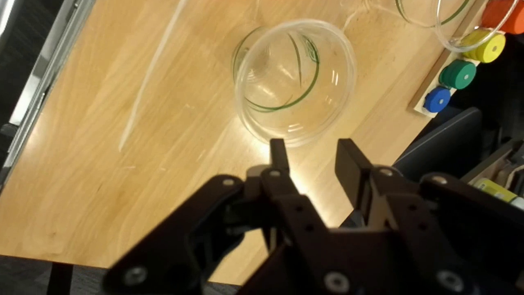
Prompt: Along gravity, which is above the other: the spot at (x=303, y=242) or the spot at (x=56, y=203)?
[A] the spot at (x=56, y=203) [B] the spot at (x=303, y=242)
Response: [B] the spot at (x=303, y=242)

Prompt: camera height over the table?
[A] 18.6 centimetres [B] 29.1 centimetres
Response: [B] 29.1 centimetres

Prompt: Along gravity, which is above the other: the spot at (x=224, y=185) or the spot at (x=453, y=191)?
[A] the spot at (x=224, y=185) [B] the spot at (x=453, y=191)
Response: [B] the spot at (x=453, y=191)

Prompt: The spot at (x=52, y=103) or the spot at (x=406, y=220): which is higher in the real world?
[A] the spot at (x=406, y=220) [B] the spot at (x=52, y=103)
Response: [A] the spot at (x=406, y=220)

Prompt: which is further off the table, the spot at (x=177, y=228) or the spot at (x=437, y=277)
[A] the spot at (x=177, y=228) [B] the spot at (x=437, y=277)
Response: [B] the spot at (x=437, y=277)

